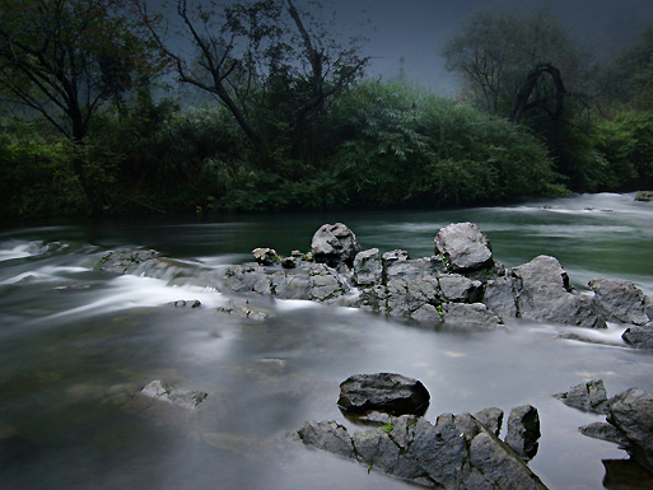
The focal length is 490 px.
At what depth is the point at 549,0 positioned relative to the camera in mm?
7288

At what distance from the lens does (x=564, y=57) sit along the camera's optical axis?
13.0 meters

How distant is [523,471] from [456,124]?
1301 cm

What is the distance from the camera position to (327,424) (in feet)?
8.38

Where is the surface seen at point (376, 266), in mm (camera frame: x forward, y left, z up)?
(6044, -628, -274)

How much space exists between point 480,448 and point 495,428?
390mm

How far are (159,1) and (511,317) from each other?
12.0m

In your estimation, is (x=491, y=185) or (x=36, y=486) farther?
(x=491, y=185)

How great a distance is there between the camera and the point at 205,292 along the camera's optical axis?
610 cm

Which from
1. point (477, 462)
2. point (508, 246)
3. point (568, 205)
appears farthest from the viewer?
point (568, 205)

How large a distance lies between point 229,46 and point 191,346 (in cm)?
1219

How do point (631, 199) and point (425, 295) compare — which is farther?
point (631, 199)

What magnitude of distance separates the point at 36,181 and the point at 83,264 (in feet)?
19.4

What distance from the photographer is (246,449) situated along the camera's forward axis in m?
2.53

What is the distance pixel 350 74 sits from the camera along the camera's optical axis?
1441 cm

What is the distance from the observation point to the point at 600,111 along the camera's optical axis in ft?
43.7

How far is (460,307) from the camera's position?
465 cm

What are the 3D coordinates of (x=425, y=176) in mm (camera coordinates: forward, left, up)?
(13359, -2756, 1885)

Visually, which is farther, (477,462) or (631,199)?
(631,199)

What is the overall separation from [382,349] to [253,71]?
12641 mm

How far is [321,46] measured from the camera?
13.8m

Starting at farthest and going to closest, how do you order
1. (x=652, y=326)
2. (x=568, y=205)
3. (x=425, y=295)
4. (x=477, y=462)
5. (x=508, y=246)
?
(x=568, y=205) > (x=508, y=246) > (x=425, y=295) > (x=652, y=326) > (x=477, y=462)

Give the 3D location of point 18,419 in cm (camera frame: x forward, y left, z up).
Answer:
(296, 176, -101)
